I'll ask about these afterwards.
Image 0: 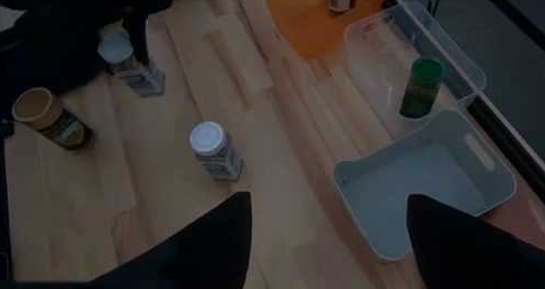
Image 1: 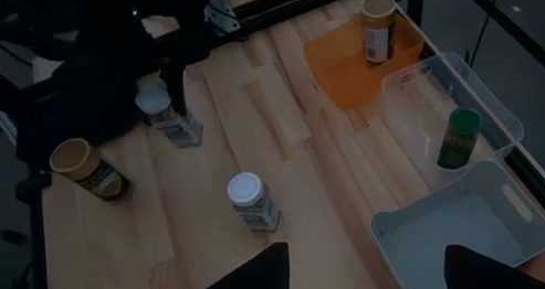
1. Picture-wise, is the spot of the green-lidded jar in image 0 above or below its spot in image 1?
above
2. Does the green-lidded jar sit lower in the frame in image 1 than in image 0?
yes
